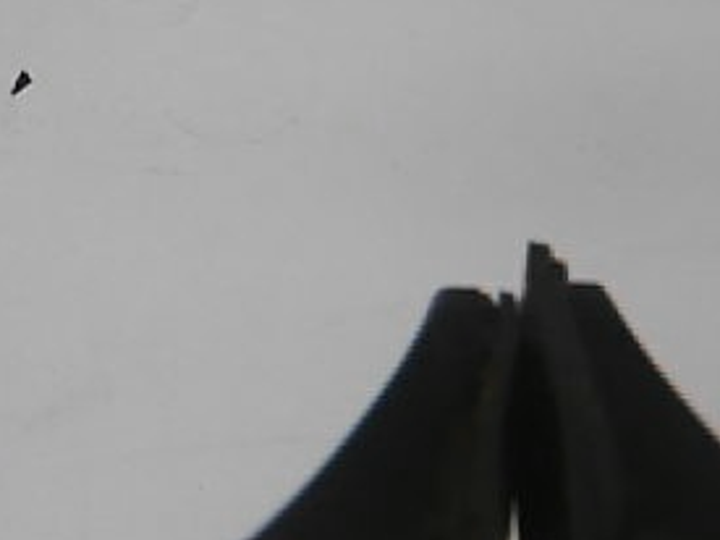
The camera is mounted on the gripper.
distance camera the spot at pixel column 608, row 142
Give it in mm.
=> 389mm
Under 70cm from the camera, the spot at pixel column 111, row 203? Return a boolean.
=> true
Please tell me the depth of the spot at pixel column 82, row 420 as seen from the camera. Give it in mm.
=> 354mm
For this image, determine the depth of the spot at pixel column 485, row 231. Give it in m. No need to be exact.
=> 0.38m
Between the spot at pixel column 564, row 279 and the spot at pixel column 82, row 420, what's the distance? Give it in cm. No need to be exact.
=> 13cm
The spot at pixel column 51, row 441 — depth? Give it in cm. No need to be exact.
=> 35cm
